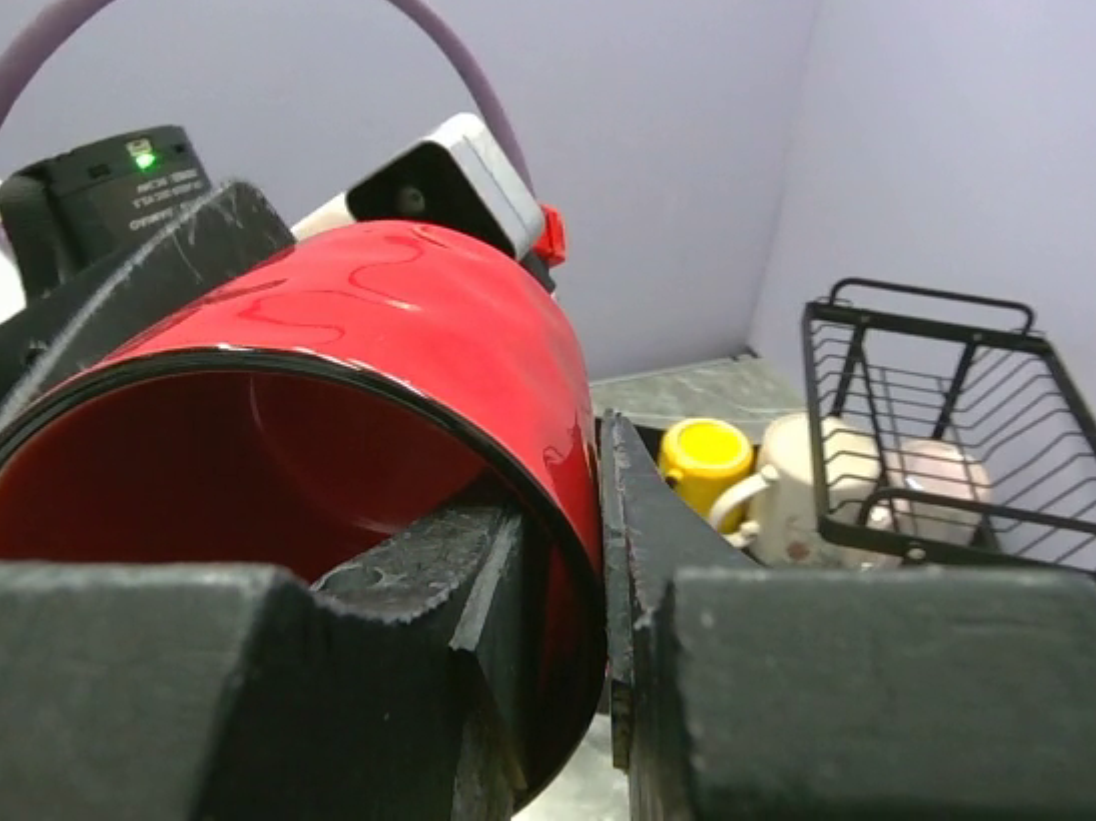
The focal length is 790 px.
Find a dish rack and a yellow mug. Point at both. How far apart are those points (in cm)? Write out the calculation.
Dish rack: pixel (1040, 495), depth ≈ 67.0 cm
Yellow mug: pixel (706, 455), depth ≈ 70.0 cm
Difference in the image plane ≈ 28.6 cm
Depth difference = 70.0 − 67.0 = 3.0 cm
Distance = √(difference in the image plane² + depth difference²) = √(28.6² + 3.0²) = 28.8 cm
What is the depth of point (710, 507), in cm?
69.7
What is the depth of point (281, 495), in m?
0.159
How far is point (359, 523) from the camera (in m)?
0.166
